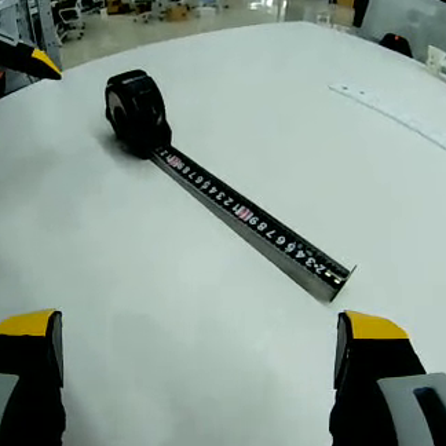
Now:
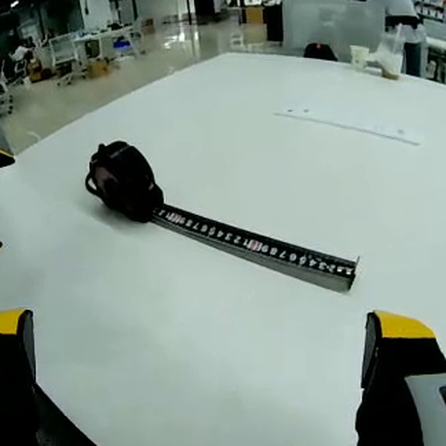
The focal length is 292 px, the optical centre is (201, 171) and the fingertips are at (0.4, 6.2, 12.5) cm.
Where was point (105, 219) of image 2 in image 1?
[107, 147]
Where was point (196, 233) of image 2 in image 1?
[189, 182]
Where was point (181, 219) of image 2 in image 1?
[179, 164]
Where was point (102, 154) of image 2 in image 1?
[118, 79]
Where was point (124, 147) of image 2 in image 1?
[141, 76]
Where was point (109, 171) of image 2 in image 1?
[119, 98]
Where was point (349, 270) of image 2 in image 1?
[339, 279]
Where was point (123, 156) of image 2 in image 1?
[136, 84]
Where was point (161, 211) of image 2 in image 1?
[164, 151]
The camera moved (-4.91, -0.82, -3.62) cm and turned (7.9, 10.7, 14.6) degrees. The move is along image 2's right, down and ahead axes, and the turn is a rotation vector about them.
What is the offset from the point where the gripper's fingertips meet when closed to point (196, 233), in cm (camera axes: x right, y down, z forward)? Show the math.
Match in image 1: (189, 182)
Lens distortion: small
Corrected for the turn = (189, 182) rotated by (-7.9, -10.7, -14.6) degrees = (142, 233)
Shift in x = 142 - 196 = -54 px
Pixels from centre = 142 - 201 = -59 px
Depth = (focal length * move right - pixels from centre * move ahead) / shift = (292 * (-4.91) - (-59) * (-3.62)) / (-54) = (-1433.72 - 213.58) / (-54) = -1647.3 / (-54) = 30.5 cm
Right of the camera = (x - centre x) * depth / focal length = (196 - 201) * 30.5 / 292 = -0.5 cm
Down from the camera = (y - centre y) * depth / focal length = (233 - 171) * 30.5 / 292 = 6.5 cm
Offset = (right, down, depth) - fingertips = (-0.5, 6.5, 30.5) - (0.4, 6.2, 12.5) = (-0.9, 0.3, 18.0) cm
Is that point where the fingertips would close? no
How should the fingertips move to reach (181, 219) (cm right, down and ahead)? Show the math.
Match in image 1: (179, 164)
Lens distortion: small
Corrected for the turn = (179, 164) rotated by (-7.9, -10.7, -14.6) degrees = (127, 218)
Shift in x = 127 - 181 = -54 px
Pixels from centre = 127 - 201 = -74 px
Depth = (focal length * move right - pixels from centre * move ahead) / shift = (292 * (-4.91) - (-74) * (-3.62)) / (-54) = (-1433.72 - 267.88) / (-54) = -1701.6 / (-54) = 31.5 cm
Right of the camera = (x - centre x) * depth / focal length = (181 - 201) * 31.5 / 292 = -2.2 cm
Down from the camera = (y - centre y) * depth / focal length = (219 - 171) * 31.5 / 292 = 5.2 cm
Offset = (right, down, depth) - fingertips = (-2.2, 5.2, 31.5) - (0.4, 6.2, 12.5) = (-2.6, -1.0, 19.0) cm
Is that point where the fingertips would close? no
